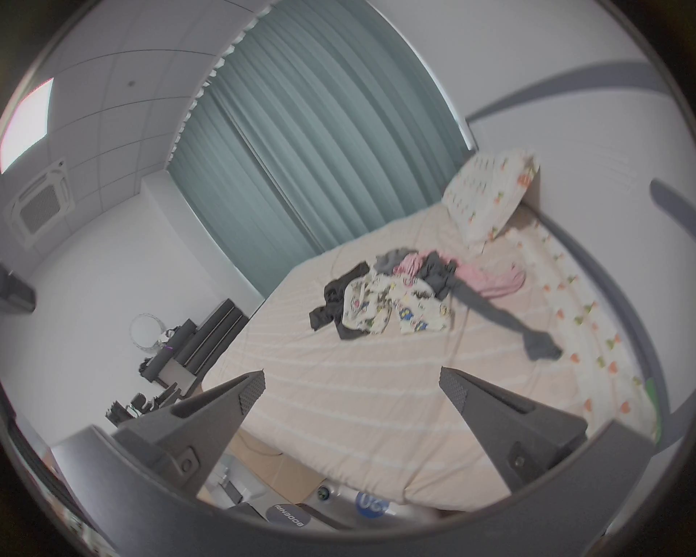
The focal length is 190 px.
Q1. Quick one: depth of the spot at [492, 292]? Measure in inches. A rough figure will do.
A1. 16 inches

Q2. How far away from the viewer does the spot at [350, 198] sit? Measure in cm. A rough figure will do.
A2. 164 centimetres

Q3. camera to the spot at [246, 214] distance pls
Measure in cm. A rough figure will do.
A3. 209 centimetres

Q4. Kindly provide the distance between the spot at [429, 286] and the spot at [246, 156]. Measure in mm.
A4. 2169 millimetres

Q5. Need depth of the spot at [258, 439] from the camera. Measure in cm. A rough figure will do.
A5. 45 centimetres

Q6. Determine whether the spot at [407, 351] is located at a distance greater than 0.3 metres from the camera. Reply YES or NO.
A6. YES

